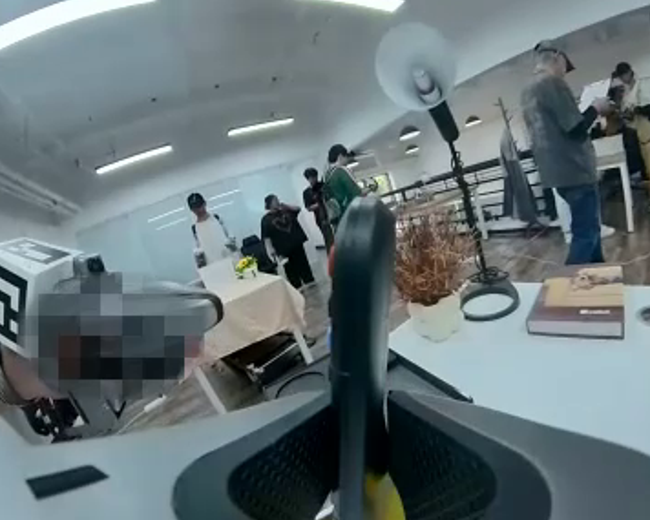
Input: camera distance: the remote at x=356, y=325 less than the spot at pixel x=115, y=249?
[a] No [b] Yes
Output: b
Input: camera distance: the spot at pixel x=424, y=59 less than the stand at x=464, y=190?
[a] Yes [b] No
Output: a
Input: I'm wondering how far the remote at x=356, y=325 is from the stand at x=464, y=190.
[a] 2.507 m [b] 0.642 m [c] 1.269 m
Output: b
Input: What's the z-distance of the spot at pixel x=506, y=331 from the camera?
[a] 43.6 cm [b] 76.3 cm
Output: a
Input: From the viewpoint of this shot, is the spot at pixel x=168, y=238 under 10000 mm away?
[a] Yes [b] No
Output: a
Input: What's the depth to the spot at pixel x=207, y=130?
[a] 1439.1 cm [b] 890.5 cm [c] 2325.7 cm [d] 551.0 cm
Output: d
